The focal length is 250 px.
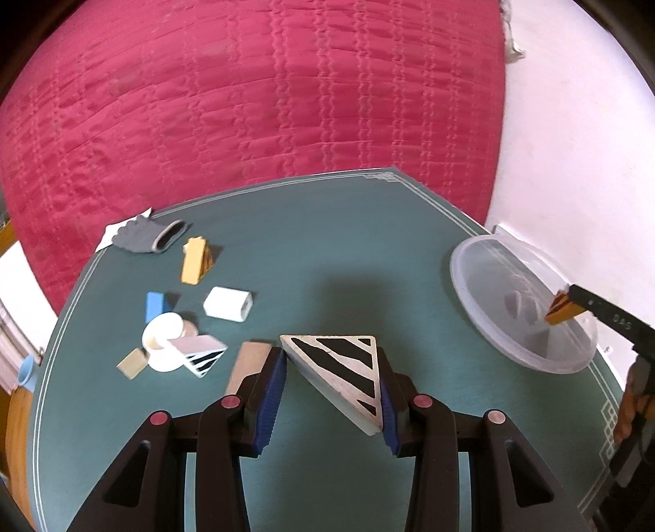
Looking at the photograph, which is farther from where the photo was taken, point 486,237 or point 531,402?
point 486,237

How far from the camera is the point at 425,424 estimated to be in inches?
2.55

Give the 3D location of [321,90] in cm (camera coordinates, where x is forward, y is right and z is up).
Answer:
(45.2, -1.6, 45.3)

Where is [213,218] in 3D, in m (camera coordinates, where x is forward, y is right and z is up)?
(0.430, -0.218, 0.131)

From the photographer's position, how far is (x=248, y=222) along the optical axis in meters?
0.409

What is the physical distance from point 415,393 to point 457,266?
0.217m

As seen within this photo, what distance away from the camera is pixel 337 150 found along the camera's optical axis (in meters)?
0.566

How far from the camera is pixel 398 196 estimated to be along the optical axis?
0.475 metres

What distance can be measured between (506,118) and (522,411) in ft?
3.213

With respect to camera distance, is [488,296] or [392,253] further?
[392,253]

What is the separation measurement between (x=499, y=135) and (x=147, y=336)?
43.16 inches

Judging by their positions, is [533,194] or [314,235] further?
[533,194]

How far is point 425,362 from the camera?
0.211 m

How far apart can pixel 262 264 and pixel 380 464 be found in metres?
0.267

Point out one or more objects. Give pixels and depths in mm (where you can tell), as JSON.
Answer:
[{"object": "zebra-striped triangular block", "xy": [342, 368], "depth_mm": 98}, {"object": "blue block", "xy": [155, 306], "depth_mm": 244}, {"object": "grey glove", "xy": [147, 236], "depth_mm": 367}, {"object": "plain wooden block", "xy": [250, 366]}, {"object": "quilted red cover", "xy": [246, 102], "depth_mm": 426}, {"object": "green table", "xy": [328, 246], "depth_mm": 347}]

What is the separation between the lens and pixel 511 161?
2.202 ft

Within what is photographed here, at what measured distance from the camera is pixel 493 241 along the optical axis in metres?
0.307

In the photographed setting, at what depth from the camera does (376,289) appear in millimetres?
282
